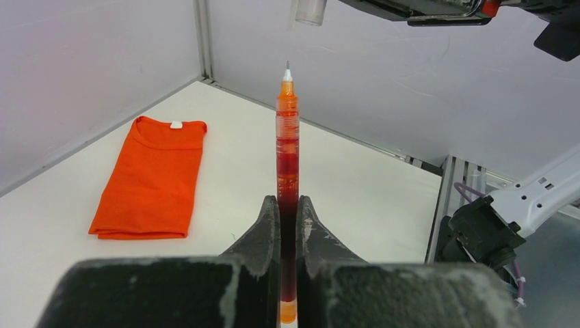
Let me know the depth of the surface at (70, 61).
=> 55.4 cm
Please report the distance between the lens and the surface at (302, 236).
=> 9.4 cm
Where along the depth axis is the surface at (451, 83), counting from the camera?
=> 62.0 cm
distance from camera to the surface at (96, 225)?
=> 46.6 cm
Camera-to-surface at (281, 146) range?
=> 12.2 cm
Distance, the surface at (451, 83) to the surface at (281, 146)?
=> 62.4 cm
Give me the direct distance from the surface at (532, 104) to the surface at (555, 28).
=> 49.9 cm
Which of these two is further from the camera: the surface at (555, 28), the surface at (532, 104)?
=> The surface at (532, 104)
